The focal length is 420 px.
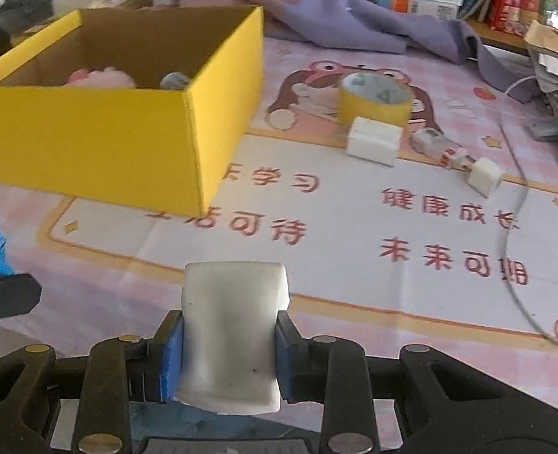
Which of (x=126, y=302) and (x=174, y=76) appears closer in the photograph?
(x=126, y=302)

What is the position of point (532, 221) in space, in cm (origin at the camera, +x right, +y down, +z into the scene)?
(24.6, -0.4, 35.7)

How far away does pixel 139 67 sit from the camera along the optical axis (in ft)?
1.545

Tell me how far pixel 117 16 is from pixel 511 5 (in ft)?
2.205

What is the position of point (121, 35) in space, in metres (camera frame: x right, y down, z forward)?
(-0.181, -0.229, 0.443)

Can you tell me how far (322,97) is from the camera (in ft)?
1.613

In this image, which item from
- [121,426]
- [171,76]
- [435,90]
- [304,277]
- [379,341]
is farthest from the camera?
[435,90]

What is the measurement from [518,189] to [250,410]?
383 mm

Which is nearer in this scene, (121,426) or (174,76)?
(121,426)

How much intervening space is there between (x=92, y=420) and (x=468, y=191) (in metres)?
0.393

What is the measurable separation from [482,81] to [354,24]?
0.698 feet

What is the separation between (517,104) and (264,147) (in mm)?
390

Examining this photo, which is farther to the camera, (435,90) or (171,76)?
(435,90)

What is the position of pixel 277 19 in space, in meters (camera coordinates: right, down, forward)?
(0.004, -0.323, 0.608)

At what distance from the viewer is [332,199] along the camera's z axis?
14.34 inches

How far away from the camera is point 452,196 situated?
0.375m

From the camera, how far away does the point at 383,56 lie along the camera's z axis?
0.596m

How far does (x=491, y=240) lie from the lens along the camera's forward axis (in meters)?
0.338

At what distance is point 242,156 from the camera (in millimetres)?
403

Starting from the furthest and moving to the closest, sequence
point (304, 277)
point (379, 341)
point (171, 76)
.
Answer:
point (171, 76) → point (304, 277) → point (379, 341)

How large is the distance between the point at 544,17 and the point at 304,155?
65.3cm

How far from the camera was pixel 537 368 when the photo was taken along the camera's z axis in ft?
0.831

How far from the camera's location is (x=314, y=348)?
3.94 inches
